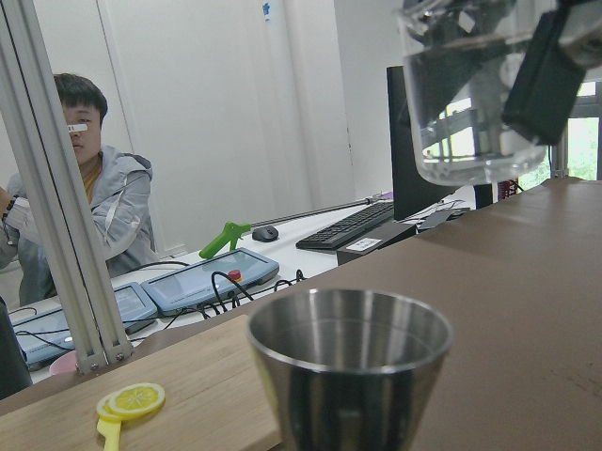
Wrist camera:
The z-distance from the camera to the spot at pixel (495, 126) is 6 in.
From the viewpoint of this photo, the spot at pixel (542, 222) is 35 in away.
Between the spot at pixel (508, 337) and the spot at pixel (147, 117), the nearer to the camera turns out to be the spot at pixel (508, 337).
Out of the spot at pixel (300, 63) and the spot at pixel (392, 237), closest to the camera is the spot at pixel (392, 237).
Measured from the camera, the spot at pixel (293, 142) is 106 in away.
The straight-line distance between the spot at pixel (508, 337) and the spot at pixel (147, 117) is 94 in.
